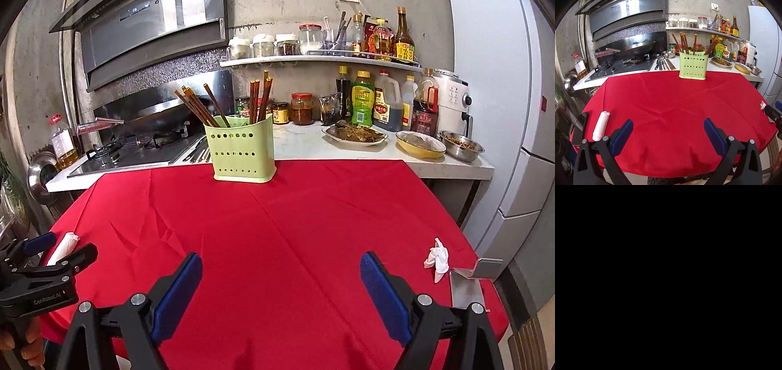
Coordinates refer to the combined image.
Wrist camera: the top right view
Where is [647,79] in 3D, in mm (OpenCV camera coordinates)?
(-109, -89, 453)

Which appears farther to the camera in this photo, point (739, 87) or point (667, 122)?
point (739, 87)

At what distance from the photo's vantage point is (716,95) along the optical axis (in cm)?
32.8

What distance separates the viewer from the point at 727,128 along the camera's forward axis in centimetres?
21.2

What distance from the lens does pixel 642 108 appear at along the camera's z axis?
0.298m

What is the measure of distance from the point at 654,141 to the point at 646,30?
3.024 feet

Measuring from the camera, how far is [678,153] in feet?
0.586

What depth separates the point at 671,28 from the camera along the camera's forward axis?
0.578 meters

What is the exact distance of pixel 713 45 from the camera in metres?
0.277

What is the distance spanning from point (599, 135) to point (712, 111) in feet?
1.228

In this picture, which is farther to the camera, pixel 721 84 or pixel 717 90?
pixel 721 84

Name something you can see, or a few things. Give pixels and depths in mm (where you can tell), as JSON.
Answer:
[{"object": "wok", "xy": [634, 50], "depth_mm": 512}, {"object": "light green perforated utensil holder", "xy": [693, 65], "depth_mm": 389}, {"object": "white roll", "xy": [601, 126], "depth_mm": 205}, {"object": "dark phone", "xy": [580, 128]}, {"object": "red tablecloth", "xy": [668, 102], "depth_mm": 313}]

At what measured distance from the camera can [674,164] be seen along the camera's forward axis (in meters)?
0.158

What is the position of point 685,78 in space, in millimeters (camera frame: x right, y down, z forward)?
(88, -87, 436)

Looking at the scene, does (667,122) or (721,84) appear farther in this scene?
(721,84)

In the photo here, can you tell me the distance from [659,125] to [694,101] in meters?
0.156

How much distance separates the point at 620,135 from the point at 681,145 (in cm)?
16.9

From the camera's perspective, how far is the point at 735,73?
49.2 cm
